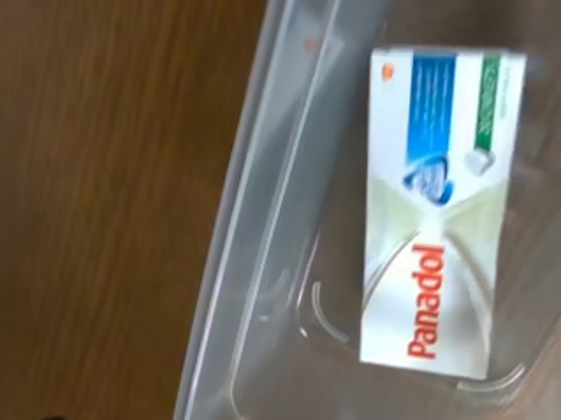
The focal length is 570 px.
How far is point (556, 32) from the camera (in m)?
0.21
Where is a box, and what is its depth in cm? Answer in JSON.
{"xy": [437, 210], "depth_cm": 21.0}
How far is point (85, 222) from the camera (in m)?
0.28
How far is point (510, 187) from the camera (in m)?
0.23
